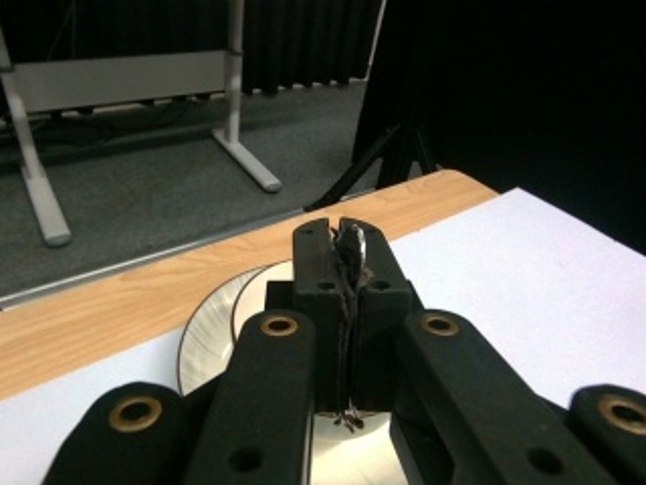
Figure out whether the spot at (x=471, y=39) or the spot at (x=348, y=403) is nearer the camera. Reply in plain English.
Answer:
That would be the spot at (x=348, y=403).
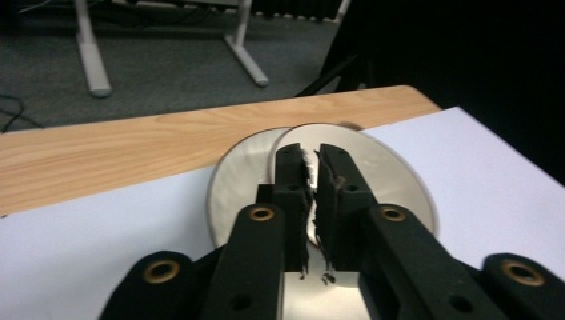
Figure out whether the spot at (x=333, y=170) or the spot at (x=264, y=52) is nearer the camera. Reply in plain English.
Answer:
That would be the spot at (x=333, y=170).
